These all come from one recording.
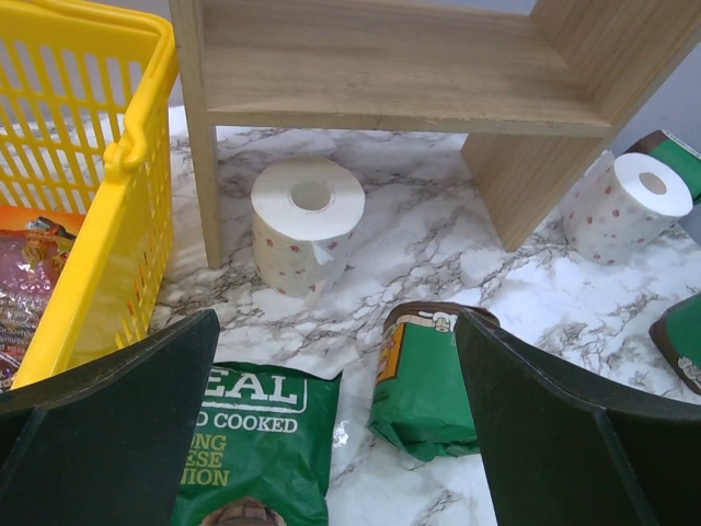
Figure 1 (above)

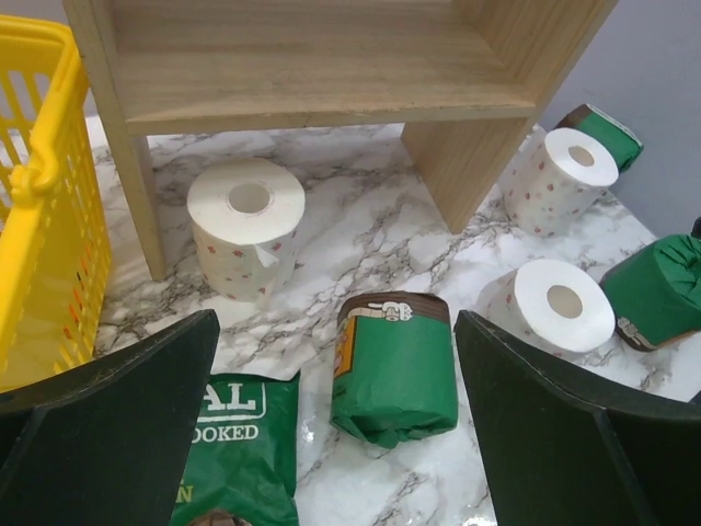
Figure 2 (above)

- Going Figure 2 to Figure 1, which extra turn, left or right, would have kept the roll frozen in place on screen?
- left
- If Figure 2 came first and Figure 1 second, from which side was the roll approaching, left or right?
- right
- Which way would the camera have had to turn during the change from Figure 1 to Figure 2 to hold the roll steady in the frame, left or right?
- right
